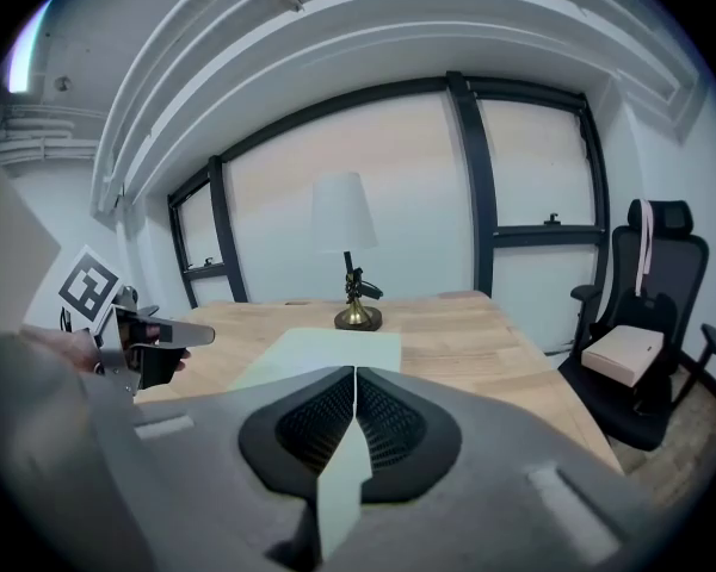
<question>Would you say the surface at (380, 223) or the surface at (297, 265) is farther from the camera?</question>
<answer>The surface at (297, 265) is the more distant one.</answer>
<question>I'd like the distance from the camera to the surface at (480, 228).</question>
<answer>It's 71.2 centimetres away.</answer>
<question>Using depth, how far is the surface at (430, 138) from the surface at (480, 228)?</question>
<answer>Best guess: 50.1 centimetres.</answer>
